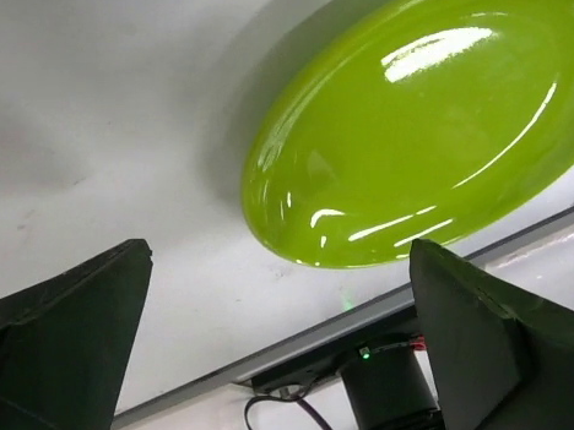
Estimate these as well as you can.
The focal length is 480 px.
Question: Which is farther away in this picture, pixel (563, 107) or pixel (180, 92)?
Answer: pixel (563, 107)

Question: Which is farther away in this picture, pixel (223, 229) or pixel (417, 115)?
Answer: pixel (223, 229)

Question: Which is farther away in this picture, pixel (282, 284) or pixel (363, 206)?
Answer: pixel (282, 284)

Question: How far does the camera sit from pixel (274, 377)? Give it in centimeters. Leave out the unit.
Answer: 40.7

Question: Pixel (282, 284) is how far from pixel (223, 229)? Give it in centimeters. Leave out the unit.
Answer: 7.3

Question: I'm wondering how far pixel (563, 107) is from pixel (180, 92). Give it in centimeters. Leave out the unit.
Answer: 14.9

